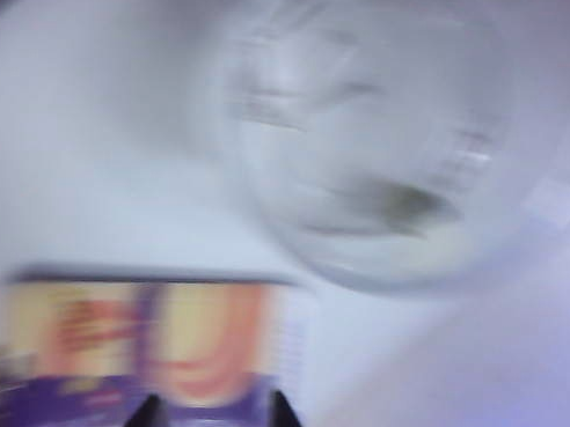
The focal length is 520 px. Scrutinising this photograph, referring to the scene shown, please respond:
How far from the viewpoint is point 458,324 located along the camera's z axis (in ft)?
0.782

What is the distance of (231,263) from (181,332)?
3.2cm

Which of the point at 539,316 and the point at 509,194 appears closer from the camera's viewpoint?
the point at 509,194

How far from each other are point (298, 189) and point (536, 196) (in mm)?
90

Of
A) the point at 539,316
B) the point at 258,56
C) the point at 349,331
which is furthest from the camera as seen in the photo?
the point at 539,316

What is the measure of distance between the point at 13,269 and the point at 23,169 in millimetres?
37

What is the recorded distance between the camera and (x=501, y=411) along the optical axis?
0.837ft

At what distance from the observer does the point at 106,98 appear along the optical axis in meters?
0.183

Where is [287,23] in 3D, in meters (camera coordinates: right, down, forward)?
(0.001, -0.066, 0.182)

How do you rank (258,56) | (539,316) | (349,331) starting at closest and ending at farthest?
(258,56) → (349,331) → (539,316)

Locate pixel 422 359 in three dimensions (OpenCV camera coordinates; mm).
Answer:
(61, 65, 240)

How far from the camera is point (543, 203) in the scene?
0.203 m

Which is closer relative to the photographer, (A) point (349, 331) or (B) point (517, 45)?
(B) point (517, 45)

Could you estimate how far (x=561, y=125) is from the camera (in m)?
0.196

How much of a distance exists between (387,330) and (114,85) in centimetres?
13.8

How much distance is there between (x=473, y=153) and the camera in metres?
0.196

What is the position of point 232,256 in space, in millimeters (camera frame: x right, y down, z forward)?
(-20, 16, 198)

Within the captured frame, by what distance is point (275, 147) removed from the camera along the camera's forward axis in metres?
0.191

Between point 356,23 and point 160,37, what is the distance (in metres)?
0.068

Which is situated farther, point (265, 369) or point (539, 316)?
point (539, 316)

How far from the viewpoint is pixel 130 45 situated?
0.180 metres

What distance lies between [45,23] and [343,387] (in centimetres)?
17.4

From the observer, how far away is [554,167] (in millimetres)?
200
